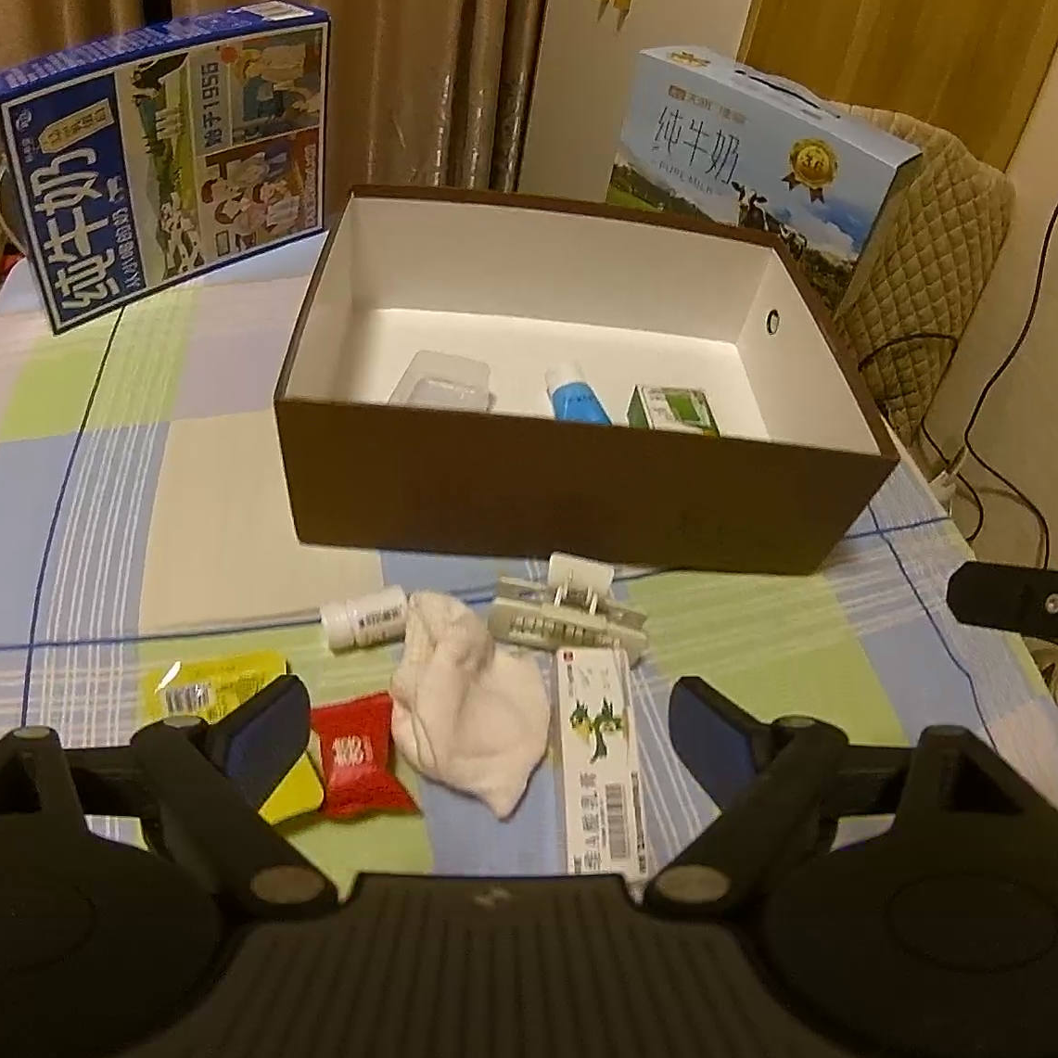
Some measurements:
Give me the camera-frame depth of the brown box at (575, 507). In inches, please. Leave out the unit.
14.9

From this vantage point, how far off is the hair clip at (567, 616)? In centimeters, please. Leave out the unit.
35.3

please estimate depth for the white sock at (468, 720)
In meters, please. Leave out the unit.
0.316

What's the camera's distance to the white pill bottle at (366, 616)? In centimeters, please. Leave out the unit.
36.2

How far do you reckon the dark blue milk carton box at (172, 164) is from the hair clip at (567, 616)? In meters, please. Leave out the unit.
0.462

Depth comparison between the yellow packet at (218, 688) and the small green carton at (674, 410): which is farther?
small green carton

